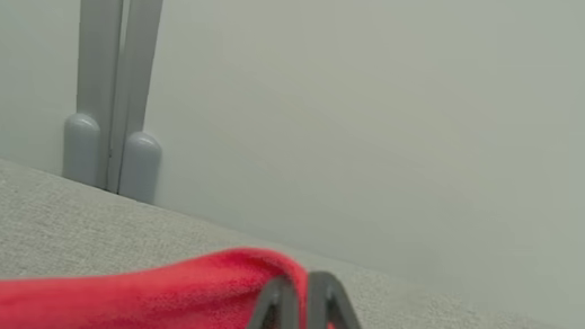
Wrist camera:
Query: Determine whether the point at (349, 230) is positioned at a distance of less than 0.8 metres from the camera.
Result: yes
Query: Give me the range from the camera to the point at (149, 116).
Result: About 0.608 metres from the camera.
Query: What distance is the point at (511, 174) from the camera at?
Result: Maybe 0.592 metres.
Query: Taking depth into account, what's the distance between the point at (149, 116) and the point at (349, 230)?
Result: Roughly 0.260 metres in a straight line.
